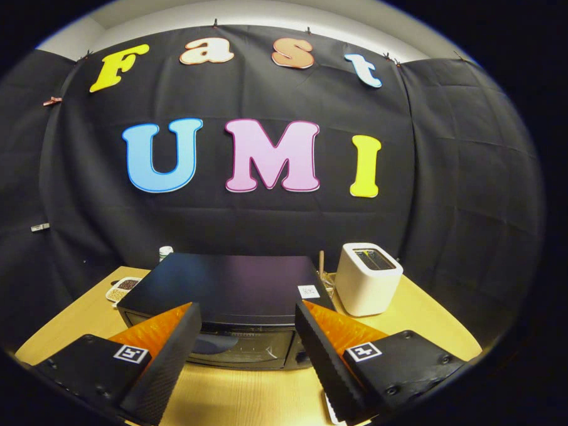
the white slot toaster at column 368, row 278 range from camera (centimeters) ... 42
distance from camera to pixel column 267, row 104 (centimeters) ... 70
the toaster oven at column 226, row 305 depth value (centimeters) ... 25
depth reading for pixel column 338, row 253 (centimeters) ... 87
